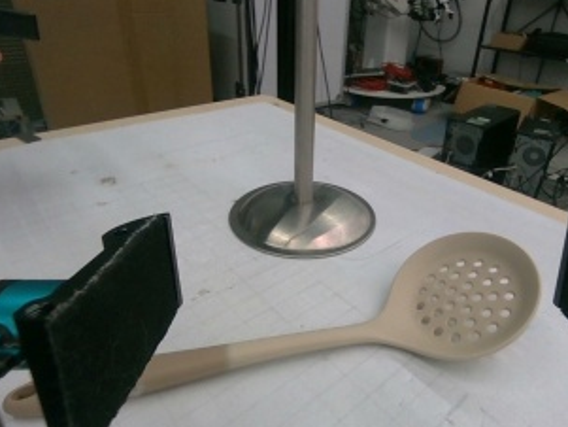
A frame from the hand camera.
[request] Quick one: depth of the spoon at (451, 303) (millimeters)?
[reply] 281
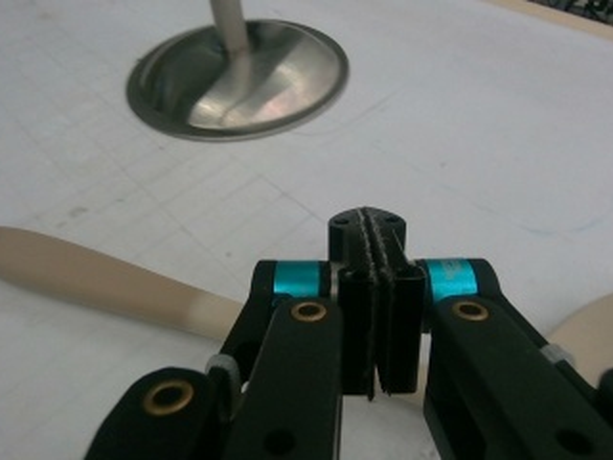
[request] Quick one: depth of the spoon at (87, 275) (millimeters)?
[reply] 171
